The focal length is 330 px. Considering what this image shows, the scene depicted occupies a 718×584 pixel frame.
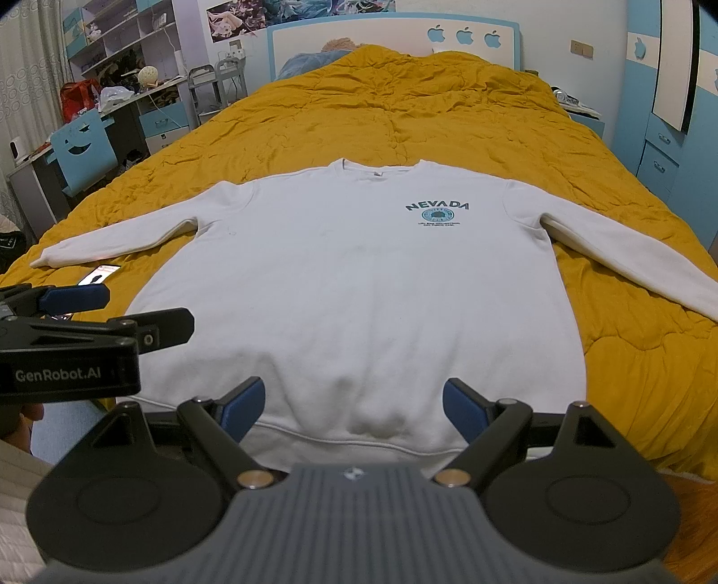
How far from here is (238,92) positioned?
5.810ft

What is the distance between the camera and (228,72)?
1571 millimetres

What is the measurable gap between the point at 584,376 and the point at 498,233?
232 millimetres

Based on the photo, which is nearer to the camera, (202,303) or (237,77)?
(202,303)

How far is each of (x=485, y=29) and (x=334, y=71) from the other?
0.99 m

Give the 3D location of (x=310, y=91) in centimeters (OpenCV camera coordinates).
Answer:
(-19.0, -92.4, 123.4)

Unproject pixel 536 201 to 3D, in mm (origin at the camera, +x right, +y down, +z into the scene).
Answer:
(289, -164, 460)

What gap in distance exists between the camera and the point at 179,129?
5.761 ft

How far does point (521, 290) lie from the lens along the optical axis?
32.2 cm

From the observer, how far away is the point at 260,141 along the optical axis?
0.85 m

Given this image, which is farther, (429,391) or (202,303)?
(202,303)

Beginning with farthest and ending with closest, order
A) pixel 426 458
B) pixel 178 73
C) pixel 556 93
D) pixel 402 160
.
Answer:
pixel 178 73 > pixel 556 93 > pixel 402 160 > pixel 426 458

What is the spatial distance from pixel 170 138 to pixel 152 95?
35.9 cm

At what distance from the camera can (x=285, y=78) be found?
1.35 m

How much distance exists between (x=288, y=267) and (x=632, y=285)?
433 mm

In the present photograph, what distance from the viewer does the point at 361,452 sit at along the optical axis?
0.23 metres

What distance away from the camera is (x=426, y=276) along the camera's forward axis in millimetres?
353

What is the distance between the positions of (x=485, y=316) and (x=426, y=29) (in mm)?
1983

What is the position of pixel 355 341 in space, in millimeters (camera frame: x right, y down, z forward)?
(1, 32, 292)

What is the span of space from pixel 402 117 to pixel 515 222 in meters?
0.65

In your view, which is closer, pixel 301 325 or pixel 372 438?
pixel 372 438

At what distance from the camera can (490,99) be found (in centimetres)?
114.8

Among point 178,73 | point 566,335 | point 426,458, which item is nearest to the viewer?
point 426,458
